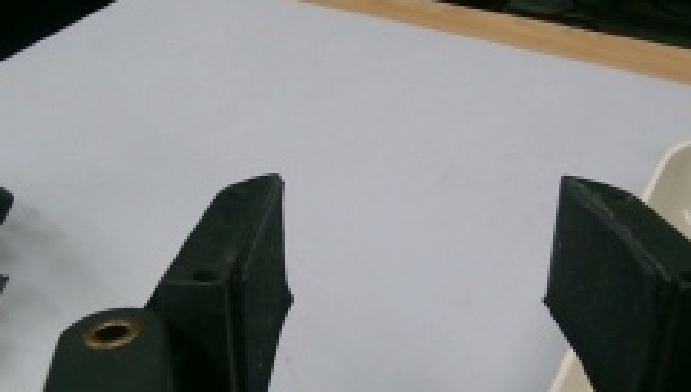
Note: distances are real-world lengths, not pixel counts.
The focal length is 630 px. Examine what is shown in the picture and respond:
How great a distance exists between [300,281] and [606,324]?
0.886ft

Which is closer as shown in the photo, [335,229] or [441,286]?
[441,286]

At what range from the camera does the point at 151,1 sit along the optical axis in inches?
25.41

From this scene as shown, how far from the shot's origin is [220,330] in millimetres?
74

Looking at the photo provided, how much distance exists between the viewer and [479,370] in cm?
29.3

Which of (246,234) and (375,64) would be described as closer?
(246,234)

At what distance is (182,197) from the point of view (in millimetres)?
415

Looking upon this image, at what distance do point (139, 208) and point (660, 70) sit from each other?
1.309ft

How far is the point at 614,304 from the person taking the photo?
3.28 inches

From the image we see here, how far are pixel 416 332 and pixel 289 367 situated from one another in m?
0.065

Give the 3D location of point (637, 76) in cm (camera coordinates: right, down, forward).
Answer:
(21.2, -8.7, 44.7)

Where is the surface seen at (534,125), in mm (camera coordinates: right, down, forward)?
(128, -48, 420)

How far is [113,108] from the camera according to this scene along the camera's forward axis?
0.507 metres

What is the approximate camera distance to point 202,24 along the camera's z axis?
592 mm

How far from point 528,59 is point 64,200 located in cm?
35.3

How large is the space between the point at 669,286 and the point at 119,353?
2.46 inches

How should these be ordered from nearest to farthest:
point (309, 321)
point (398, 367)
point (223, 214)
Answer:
point (223, 214)
point (398, 367)
point (309, 321)

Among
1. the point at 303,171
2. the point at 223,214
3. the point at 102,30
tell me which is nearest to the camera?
the point at 223,214

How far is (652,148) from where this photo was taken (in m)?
0.389

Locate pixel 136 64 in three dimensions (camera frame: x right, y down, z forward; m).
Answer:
(-0.182, -0.115, 0.554)

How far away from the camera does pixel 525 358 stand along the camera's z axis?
0.294m

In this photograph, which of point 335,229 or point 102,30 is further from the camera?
point 102,30

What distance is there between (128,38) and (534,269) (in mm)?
441
